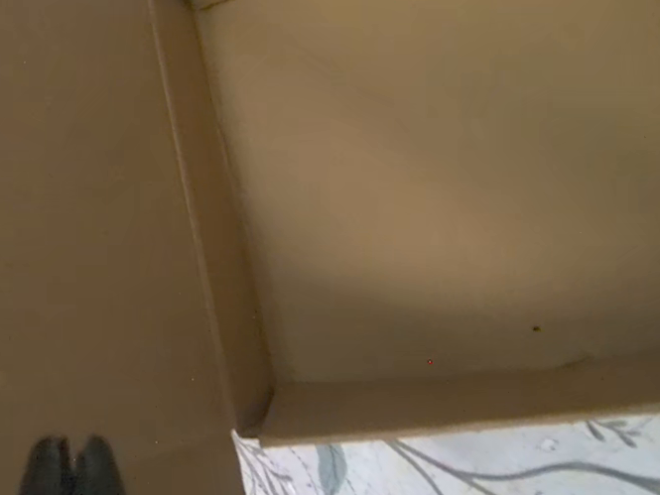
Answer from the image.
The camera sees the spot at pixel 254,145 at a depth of 256 mm.
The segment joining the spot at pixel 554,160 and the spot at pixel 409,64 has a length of 51 mm.
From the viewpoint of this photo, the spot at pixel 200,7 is 252 mm away.
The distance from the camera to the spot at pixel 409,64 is 255 mm.
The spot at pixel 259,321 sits 248 mm from the camera.
